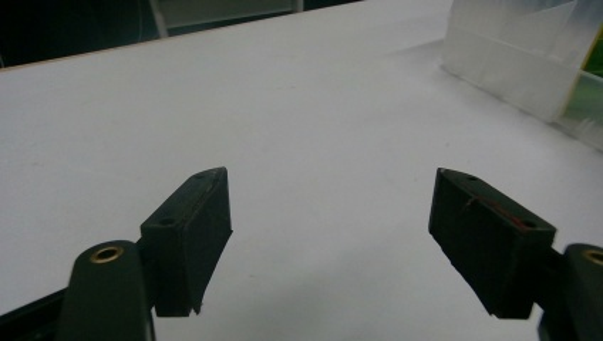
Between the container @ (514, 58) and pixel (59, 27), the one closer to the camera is the container @ (514, 58).
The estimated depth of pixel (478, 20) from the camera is 29 centimeters.
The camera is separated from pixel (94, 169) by 23 centimeters.
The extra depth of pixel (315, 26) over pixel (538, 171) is 20 centimeters.
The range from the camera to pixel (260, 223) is 19 centimeters.
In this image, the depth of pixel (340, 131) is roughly 26 centimeters.
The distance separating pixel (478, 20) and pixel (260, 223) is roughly 28 centimeters.
